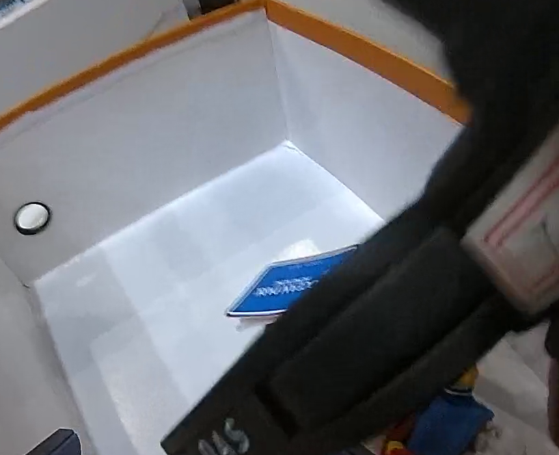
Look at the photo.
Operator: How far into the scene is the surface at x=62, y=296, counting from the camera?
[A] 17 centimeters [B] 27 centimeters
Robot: B
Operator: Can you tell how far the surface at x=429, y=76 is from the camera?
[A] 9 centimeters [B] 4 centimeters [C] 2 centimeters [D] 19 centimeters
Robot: D
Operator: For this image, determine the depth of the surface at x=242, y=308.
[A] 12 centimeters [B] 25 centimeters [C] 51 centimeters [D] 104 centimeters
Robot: B
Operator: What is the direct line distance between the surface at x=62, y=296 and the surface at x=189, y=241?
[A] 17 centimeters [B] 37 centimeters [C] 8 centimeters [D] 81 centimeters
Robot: C
